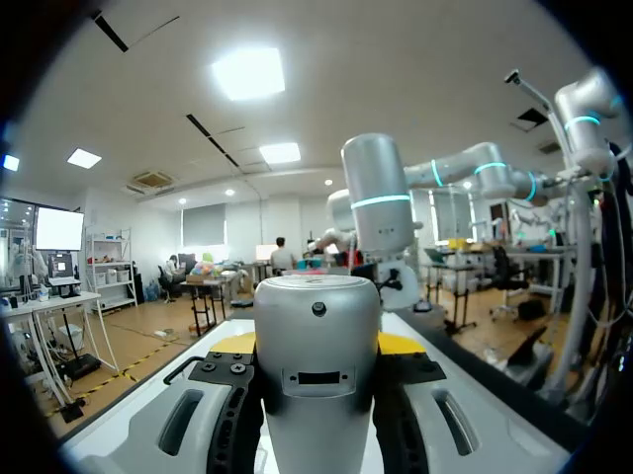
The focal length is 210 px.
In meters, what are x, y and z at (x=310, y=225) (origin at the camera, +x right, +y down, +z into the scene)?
(-0.262, -0.428, 4.806)

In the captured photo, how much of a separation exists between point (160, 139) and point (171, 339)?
8.604 ft

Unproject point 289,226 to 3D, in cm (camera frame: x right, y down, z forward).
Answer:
(-73.8, -40.5, 476.4)

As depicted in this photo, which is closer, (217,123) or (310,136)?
(217,123)

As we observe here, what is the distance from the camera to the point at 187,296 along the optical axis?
439.0cm

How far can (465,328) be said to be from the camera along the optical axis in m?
1.820

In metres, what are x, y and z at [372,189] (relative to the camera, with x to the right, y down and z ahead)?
(0.075, -0.081, 0.295)

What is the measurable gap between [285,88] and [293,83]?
0.357 feet

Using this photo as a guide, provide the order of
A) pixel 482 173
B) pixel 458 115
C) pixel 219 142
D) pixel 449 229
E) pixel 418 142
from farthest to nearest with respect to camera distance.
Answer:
pixel 449 229
pixel 418 142
pixel 219 142
pixel 458 115
pixel 482 173

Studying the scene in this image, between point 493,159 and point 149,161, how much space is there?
13.144ft

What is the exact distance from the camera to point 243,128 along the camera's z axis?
233.3 centimetres

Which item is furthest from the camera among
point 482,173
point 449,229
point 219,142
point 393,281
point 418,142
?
point 449,229

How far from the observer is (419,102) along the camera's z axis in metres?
1.885

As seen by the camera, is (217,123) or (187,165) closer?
(217,123)

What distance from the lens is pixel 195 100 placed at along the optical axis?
1516 millimetres

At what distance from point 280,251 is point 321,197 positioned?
162.7 cm

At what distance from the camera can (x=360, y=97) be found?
190.4 centimetres

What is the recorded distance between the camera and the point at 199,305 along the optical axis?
3306 mm

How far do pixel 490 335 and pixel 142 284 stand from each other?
6.269m

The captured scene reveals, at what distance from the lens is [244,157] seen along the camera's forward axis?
10.358ft

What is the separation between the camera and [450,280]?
10.821 ft

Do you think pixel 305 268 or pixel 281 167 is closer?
pixel 305 268

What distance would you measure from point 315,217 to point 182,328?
3588 millimetres
